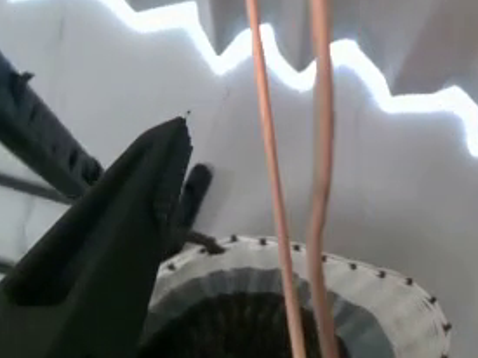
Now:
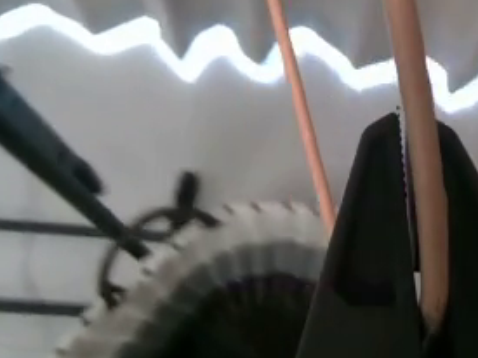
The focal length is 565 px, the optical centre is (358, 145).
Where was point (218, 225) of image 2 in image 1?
[220, 252]
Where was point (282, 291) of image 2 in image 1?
[272, 309]
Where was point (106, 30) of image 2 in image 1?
[148, 8]
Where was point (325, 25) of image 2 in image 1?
[372, 45]
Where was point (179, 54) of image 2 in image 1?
[217, 46]
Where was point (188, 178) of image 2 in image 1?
[202, 172]
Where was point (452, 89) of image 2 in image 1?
out of view
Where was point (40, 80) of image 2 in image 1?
[75, 43]
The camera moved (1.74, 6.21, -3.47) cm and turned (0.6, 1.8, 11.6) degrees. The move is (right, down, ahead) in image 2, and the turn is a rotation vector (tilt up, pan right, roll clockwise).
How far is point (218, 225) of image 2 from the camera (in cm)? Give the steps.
Same point in image 1: (220, 252)
Lens distortion: small
Corrected for the turn = (220, 252) rotated by (-0.6, -1.8, -11.6) degrees = (226, 287)
Disparity in y = 287 - 225 = 62 px
Pixels from centre = 287 - 145 = 142 px
Depth = (focal length * move down - pixels from centre * move ahead) / disparity = (565 * 6.21 - 142 * (-3.47)) / 62 = (3508.65 - (-492.74)) / 62 = 4001.39 / 62 = 64.5 cm
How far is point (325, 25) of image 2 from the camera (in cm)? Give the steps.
Same point in image 1: (372, 45)
Lens distortion: small
Corrected for the turn = (372, 45) rotated by (-0.6, -1.8, -11.6) degrees = (335, 52)
Disparity in y = 52 - 25 = 27 px
Pixels from centre = 52 - 145 = -93 px
Depth = (focal length * move down - pixels from centre * move ahead) / disparity = (565 * 6.21 - (-93) * (-3.47)) / 27 = (3508.65 - 322.71) / 27 = 3185.94 / 27 = 118.0 cm
